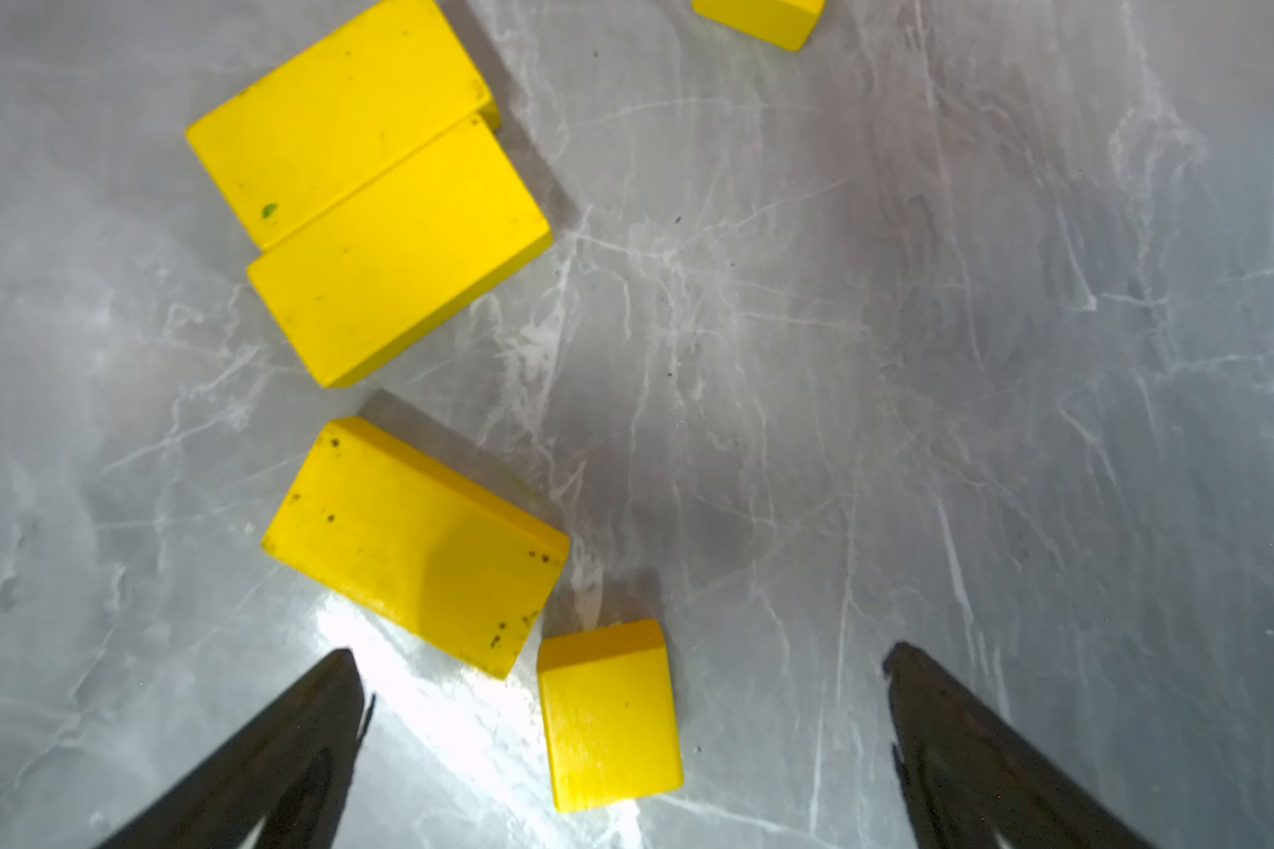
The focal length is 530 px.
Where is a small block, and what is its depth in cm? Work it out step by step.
Location: (613, 720)
Opposite edges: (543, 725), (675, 707)
Size in pixels = √((675 - 543)² + (725 - 707)²) = 133 px
Real size ≈ 3.0 cm
Distance = focal length × real size / size in pixels = 530 × 3.0 / 133 = 12.0 cm
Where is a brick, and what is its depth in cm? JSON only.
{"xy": [415, 545], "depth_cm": 11.6}
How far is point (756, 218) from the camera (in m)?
0.139
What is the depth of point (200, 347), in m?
0.129
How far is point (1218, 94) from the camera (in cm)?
15.2
